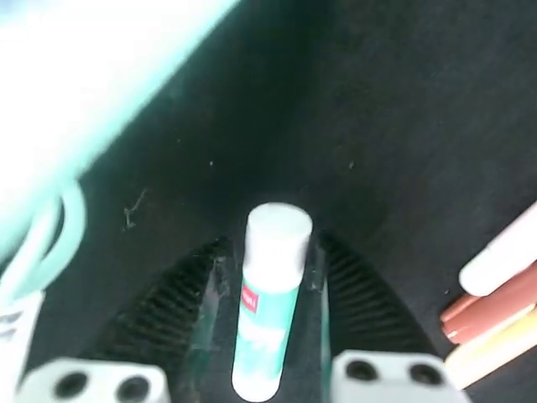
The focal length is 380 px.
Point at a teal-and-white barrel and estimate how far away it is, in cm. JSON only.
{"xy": [269, 286], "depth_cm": 11.9}
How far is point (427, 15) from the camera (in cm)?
10.0
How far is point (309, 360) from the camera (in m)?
0.166
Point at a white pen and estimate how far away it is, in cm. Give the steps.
Position in the image: (503, 252)
Edge pixels: (494, 238), (522, 270)
Size in the image = √((522 − 494)² + (270 − 238)²) = 43 px
Actual size ≈ 1.5 cm
Distance = focal length × actual size / size in the image = 380 × 1.5 / 43 = 13.3 cm
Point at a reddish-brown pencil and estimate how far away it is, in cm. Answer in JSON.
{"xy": [492, 303], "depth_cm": 14.1}
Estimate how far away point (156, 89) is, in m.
0.115
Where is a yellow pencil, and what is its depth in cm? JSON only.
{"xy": [495, 344], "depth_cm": 14.8}
